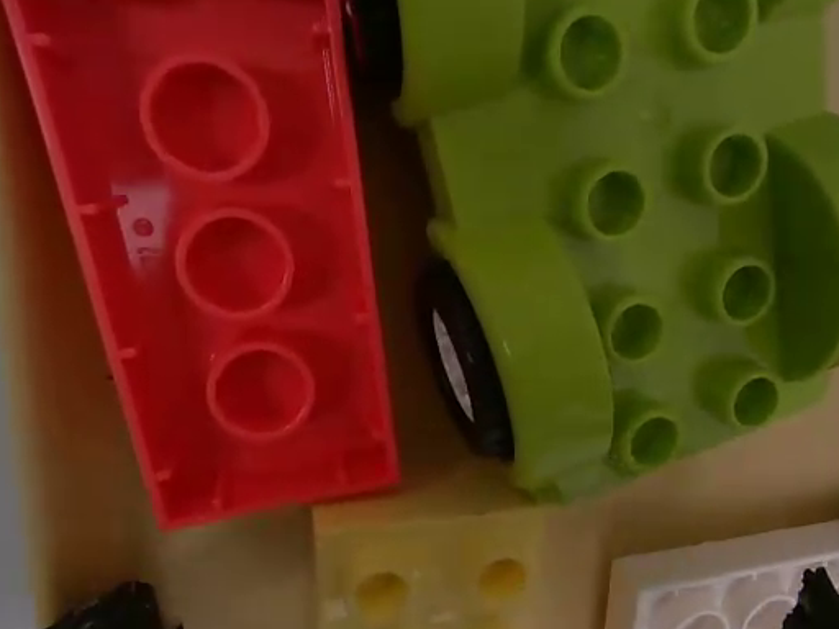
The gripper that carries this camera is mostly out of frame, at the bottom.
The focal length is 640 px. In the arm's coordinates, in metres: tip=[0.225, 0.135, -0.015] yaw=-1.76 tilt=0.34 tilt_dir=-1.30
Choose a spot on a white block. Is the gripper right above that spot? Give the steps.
White block: pixel (695, 613)
Spot straight below the gripper: (471, 623)
Error right in the picture ≈ 0.048 m
Error up in the picture ≈ -0.015 m
Picture right, in the arm's axes = (cos(yaw), sin(yaw)) = (cos(-1.76), sin(-1.76)) = (-0.188, -0.982)
Picture up, in the arm's axes = (-sin(yaw), cos(yaw)) = (0.982, -0.188)
Move = error right · picture right + error up · picture up = 0.048 · (-0.188, -0.982) + (-0.015) · (0.982, -0.188) = (-0.024, -0.044) m
New position = tip + move = (0.225, 0.135) + (-0.024, -0.044) = (0.201, 0.091) m
Distance to move = √((-0.024)² + (-0.044)²) = 0.050 m
Lined up (within 0.02 m)? 0.050 ≥ 0.02, so no
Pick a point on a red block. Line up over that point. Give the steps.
Red block: pixel (194, 107)
Spot straight below the gripper: (471, 623)
Error right in the picture ≈ -0.030 m
Error up in the picture ≈ 0.070 m
Picture right, in the arm's axes = (cos(yaw), sin(yaw)) = (cos(-1.76), sin(-1.76)) = (-0.188, -0.982)
Picture up, in the arm's axes = (-sin(yaw), cos(yaw)) = (0.982, -0.188)
Move = error right · picture right + error up · picture up = -0.030 · (-0.188, -0.982) + 0.070 · (0.982, -0.188) = (0.074, 0.016) m
New position = tip + move = (0.225, 0.135) + (0.074, 0.016) = (0.299, 0.151) m
Distance to move = √(0.074² + 0.016²) = 0.076 m
Lined up already (within 0.02 m)? 0.076 ≥ 0.02, so no
